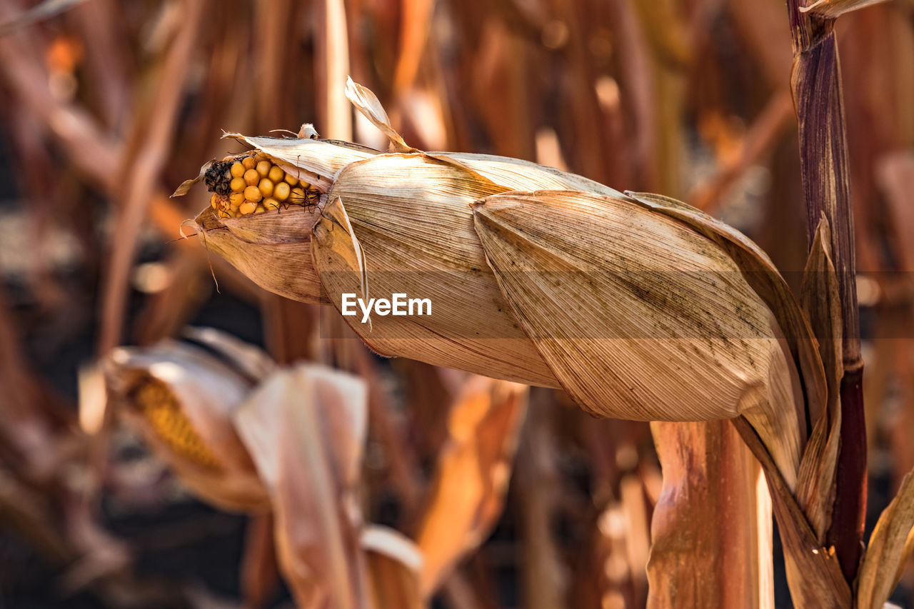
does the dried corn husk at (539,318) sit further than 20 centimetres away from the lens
Yes

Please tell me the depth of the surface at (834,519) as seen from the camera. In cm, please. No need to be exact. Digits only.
46

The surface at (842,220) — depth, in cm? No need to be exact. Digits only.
44

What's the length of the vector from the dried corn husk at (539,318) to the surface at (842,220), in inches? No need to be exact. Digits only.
5

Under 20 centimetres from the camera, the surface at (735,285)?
No

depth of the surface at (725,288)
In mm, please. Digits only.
427

